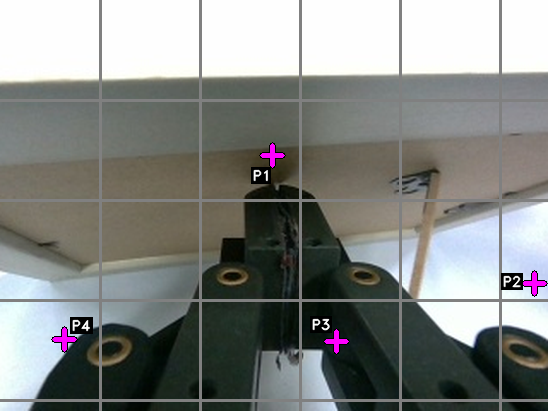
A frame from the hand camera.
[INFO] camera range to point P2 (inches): 10
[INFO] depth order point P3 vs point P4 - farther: point P4
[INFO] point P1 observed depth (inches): 3
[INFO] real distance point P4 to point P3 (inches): 7
